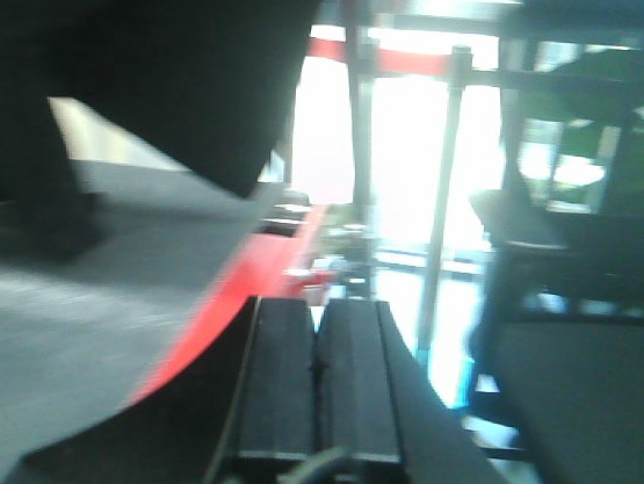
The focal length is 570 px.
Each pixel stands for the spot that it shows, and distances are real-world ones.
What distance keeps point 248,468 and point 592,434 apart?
775 millimetres

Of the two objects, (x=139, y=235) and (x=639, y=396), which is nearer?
(x=139, y=235)

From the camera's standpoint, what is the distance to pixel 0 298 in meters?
0.354

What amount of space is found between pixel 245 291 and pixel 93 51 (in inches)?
7.81

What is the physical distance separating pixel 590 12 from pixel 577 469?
0.668 meters

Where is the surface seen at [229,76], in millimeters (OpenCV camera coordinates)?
(-72, -128, 434)

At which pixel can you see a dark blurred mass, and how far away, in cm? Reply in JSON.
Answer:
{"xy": [144, 66], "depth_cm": 41.0}

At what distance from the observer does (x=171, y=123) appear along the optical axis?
44.1cm

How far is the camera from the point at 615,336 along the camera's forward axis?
96.4 cm

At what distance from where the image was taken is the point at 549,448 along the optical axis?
2.334 ft

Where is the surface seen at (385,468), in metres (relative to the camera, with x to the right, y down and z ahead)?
(0.008, 0.029, 0.077)

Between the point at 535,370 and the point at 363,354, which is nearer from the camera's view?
the point at 363,354

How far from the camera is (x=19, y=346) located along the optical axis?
0.314 meters

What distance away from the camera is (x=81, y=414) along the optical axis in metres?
0.273

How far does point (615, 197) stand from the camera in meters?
1.051

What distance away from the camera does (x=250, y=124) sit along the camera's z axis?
18.24 inches

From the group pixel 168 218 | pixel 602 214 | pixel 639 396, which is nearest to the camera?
pixel 168 218

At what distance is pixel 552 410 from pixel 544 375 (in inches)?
3.06
